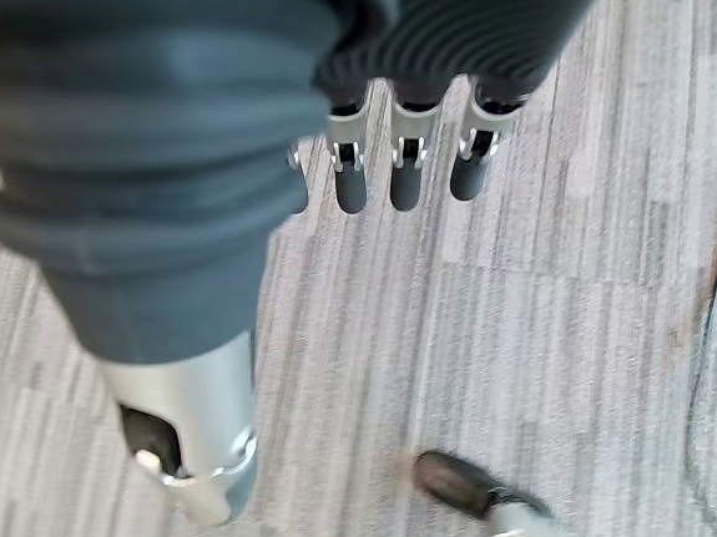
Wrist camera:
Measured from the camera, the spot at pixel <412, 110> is 11.7 cm away.
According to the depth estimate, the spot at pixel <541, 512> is 51.5 cm from the camera.
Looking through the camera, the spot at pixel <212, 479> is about 7.2 cm away.
